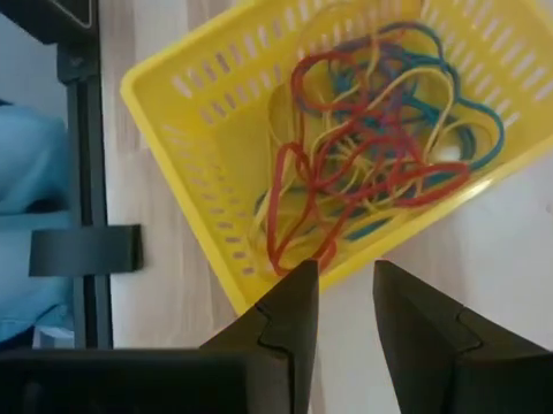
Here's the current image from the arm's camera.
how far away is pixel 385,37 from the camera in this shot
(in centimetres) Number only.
19.0
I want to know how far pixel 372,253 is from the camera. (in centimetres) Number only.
12.4
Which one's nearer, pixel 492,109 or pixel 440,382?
pixel 440,382
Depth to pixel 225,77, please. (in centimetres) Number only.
17.6
